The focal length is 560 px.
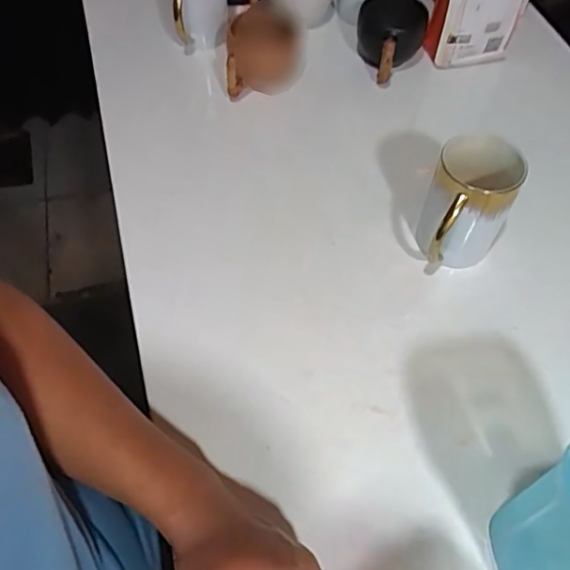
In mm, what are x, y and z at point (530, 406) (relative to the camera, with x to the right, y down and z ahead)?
(198, 98, 445)

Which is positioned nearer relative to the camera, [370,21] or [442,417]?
[442,417]

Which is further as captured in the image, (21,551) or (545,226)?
(545,226)

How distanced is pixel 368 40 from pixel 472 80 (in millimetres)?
157

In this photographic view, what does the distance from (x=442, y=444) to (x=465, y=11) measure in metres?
0.52

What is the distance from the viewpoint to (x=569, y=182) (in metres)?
0.72

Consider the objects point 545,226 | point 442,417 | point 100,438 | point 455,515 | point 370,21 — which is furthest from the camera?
point 545,226

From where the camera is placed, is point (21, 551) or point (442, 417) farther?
point (442, 417)

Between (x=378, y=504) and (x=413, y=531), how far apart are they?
0.03 m

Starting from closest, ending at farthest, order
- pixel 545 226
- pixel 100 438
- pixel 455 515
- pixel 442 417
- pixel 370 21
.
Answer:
pixel 100 438 < pixel 455 515 < pixel 442 417 < pixel 370 21 < pixel 545 226

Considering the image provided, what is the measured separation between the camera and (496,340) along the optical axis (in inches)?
18.93

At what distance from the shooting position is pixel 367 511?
40.5cm

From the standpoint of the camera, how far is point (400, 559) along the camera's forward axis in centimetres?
38.8

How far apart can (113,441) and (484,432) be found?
0.929 feet

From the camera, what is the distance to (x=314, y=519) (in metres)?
0.40

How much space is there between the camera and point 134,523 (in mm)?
393

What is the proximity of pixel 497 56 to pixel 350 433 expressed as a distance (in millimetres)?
548

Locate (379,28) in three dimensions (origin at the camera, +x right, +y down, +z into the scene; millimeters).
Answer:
(110, -296, 658)

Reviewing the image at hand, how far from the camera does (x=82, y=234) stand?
1.77 m

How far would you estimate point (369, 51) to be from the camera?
686 millimetres

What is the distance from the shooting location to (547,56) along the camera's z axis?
726 millimetres

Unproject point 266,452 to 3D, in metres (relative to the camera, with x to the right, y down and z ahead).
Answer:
(-0.014, 0.128, 0.422)

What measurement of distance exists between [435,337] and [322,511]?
0.18m
